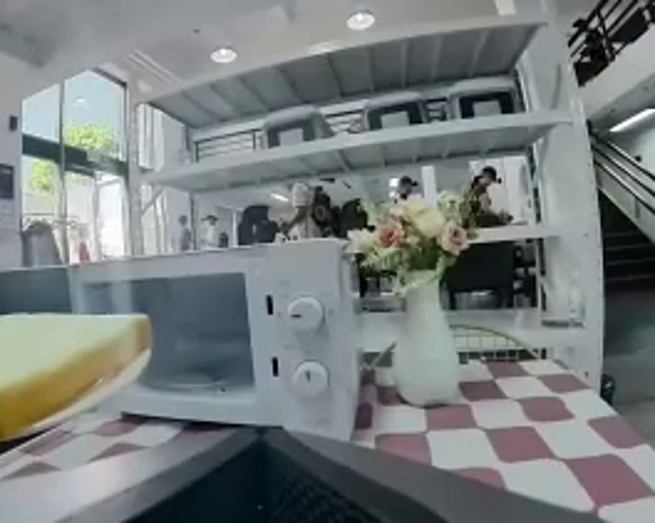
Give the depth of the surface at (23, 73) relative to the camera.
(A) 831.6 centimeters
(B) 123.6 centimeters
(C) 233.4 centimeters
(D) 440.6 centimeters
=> (C) 233.4 centimeters
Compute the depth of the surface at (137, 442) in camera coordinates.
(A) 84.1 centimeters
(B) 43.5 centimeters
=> (B) 43.5 centimeters
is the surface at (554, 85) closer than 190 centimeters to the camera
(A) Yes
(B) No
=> (A) Yes
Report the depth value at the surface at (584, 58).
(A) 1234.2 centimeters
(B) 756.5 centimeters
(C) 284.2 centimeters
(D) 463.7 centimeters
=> (D) 463.7 centimeters
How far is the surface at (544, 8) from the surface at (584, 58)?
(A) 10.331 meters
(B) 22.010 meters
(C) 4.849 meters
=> (C) 4.849 meters
